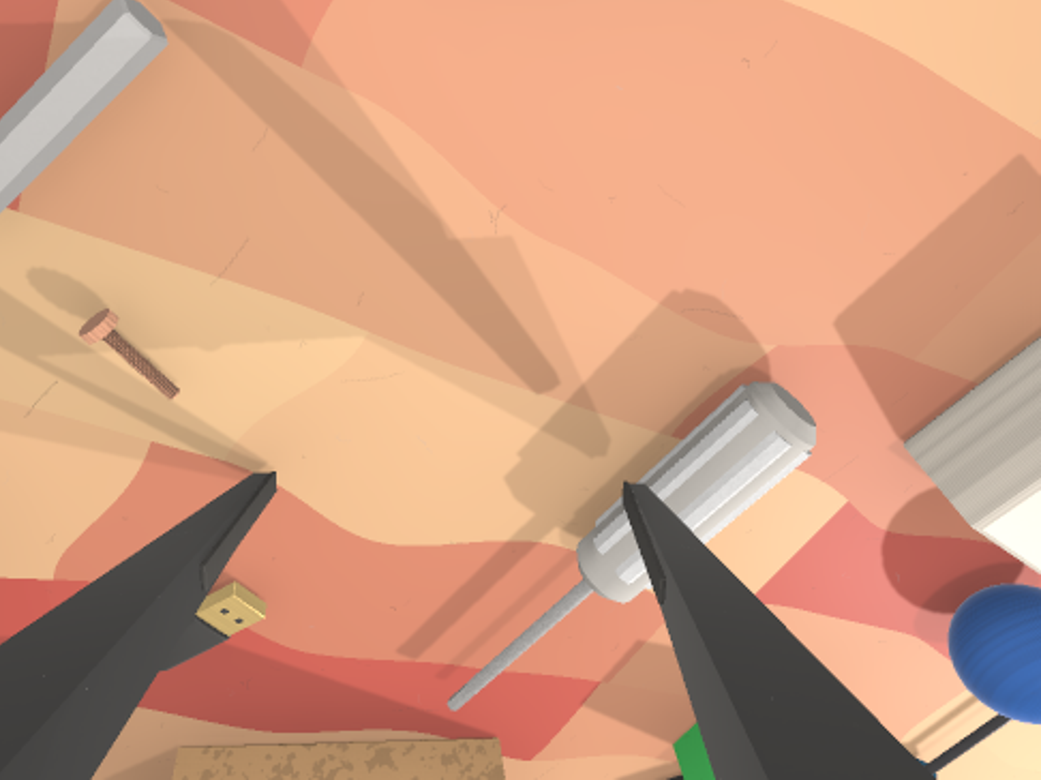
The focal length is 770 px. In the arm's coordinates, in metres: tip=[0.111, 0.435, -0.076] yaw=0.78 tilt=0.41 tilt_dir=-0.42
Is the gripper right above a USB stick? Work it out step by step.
USB stick: at (217, 622)
Going straight down, the gripper lands at: (446, 460)
Gap right in the image ≈ -0.060 m
Gap up in the image ≈ -0.043 m
Image right, in the arm's axes = (cos(yaw), sin(yaw)) = (cos(0.78), sin(0.78)) = (0.711, 0.703)
Image up, in the arm's axes = (-sin(yaw), cos(yaw)) = (-0.703, 0.711)
Move = gap right × image right + gap up × image up = -0.060 × (0.711, 0.703) + (-0.043) × (-0.703, 0.711) = (-0.012, -0.073) m
New position = tip + move = (0.111, 0.435) + (-0.012, -0.073) = (0.099, 0.362) m
Distance to move = √((-0.012)² + (-0.073)²) = 0.074 m
Lined up (within 0.02 m)? 0.074 ≥ 0.02, so no
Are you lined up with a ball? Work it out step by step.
Ball: at (1001, 650)
Going straight down, the gripper lands at: (446, 460)
Gap right in the image ≈ 0.155 m
Gap up in the image ≈ -0.069 m
Image right, in the arm's axes = (cos(yaw), sin(yaw)) = (cos(0.78), sin(0.78)) = (0.711, 0.703)
Image up, in the arm's axes = (-sin(yaw), cos(yaw)) = (-0.703, 0.711)
Move = gap right × image right + gap up × image up = 0.155 × (0.711, 0.703) + (-0.069) × (-0.703, 0.711) = (0.159, 0.060) m
New position = tip + move = (0.111, 0.435) + (0.159, 0.060) = (0.270, 0.495) m
Distance to move = √(0.159² + 0.060²) = 0.170 m
Lined up (within 0.02 m)? 0.170 ≥ 0.02, so no
